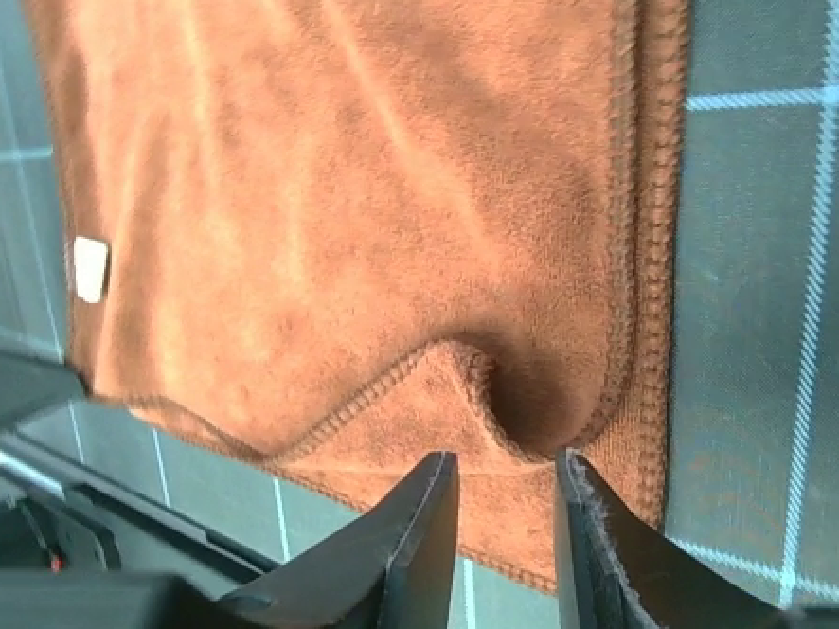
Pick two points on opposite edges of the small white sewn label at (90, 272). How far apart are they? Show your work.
Actual size ≈ 2.9 cm
Endpoints: (90, 239), (90, 302)
Apparent size = 302 − 239 = 63 px
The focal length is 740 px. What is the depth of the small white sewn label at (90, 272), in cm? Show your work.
Distance = focal length × actual size ÷ apparent size = 740 × 2.9 ÷ 63 = 34.1 cm
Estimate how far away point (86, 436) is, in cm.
43.7
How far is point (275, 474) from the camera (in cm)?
29.8
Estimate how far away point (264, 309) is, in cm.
26.9
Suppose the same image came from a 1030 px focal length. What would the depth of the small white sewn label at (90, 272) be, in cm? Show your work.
Distance = focal length × actual size ÷ apparent size = 1030 × 2.9 ÷ 63 = 47.4 cm
